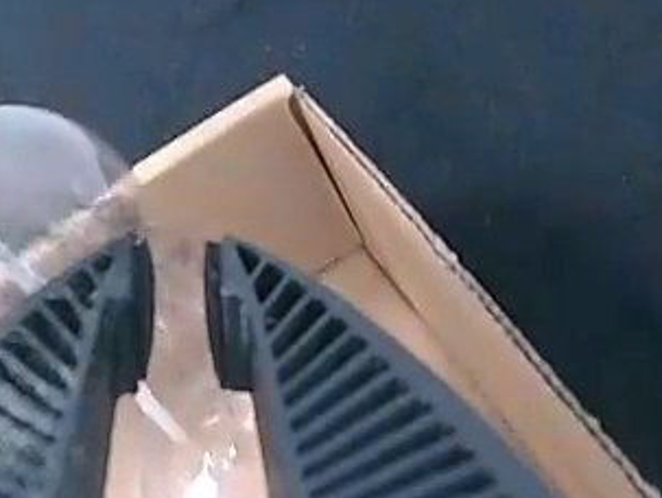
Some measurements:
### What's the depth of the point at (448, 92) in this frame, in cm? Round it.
22 cm

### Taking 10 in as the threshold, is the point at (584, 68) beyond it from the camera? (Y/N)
N

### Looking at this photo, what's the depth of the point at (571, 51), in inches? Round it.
8 in

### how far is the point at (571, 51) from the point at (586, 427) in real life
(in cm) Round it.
11 cm

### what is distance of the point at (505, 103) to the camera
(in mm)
214 mm

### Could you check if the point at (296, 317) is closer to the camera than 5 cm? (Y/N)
N

